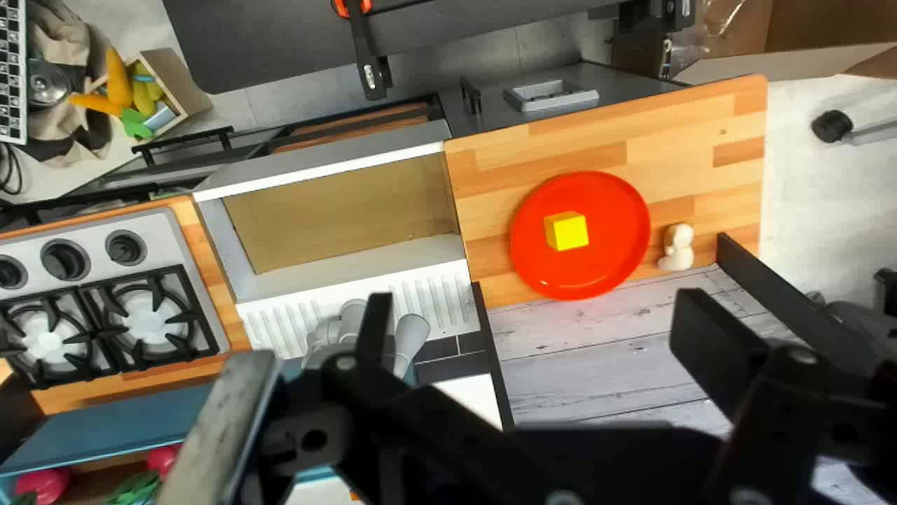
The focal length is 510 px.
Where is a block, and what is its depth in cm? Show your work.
Pixel: (565, 225)
Edge pixels: (545, 234), (586, 228)
Span in the image = sqrt((586 - 545)**2 + (234 - 228)**2) = 41 px
Physical span ~ 5.3 cm
Distance from the camera = focal length * physical span / span in the image = 510 * 5.3 / 41 = 65.9 cm
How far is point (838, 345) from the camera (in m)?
0.52
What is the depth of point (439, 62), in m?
1.16
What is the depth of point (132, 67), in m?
1.05
